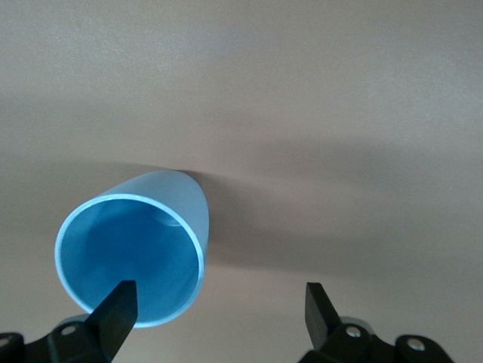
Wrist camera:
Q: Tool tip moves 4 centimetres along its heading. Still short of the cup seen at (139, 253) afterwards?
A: Yes.
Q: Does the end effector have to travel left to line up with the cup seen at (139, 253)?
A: Yes.
